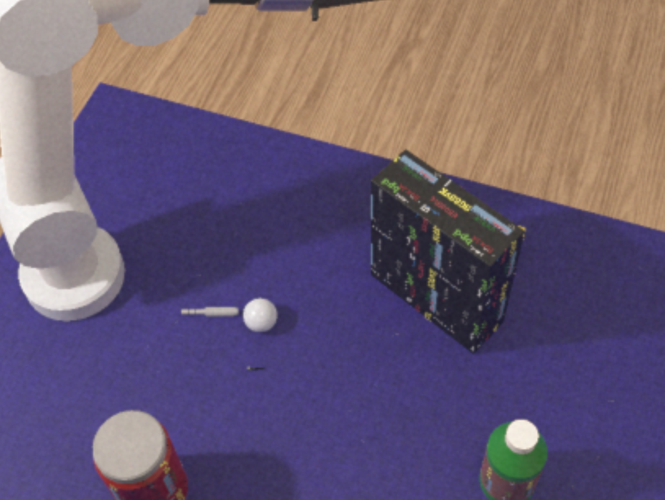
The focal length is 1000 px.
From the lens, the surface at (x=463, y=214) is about 105 cm away.
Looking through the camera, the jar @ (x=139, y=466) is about 98 cm away.
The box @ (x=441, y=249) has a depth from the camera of 106 cm.
